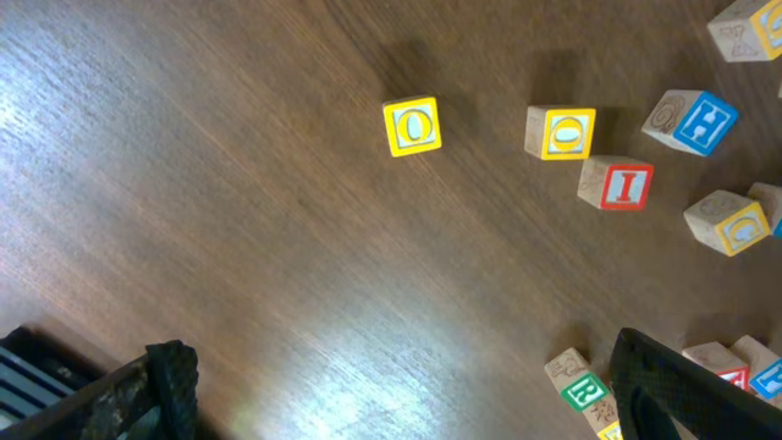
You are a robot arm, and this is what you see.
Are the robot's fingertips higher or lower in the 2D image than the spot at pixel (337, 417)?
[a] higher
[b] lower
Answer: a
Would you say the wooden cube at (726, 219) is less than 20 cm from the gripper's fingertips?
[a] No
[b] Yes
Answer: a
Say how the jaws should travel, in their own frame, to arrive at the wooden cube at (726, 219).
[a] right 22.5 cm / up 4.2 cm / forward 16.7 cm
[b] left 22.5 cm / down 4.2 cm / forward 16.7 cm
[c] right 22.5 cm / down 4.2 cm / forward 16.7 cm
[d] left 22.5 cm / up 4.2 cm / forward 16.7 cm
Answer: c
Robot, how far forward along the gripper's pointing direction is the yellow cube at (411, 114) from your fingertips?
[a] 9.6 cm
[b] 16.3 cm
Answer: b
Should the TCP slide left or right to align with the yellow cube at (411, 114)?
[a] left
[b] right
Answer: b
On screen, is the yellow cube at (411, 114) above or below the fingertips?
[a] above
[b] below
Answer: a
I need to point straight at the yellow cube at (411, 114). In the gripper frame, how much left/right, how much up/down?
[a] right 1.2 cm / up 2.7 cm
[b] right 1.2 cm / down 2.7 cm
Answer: a
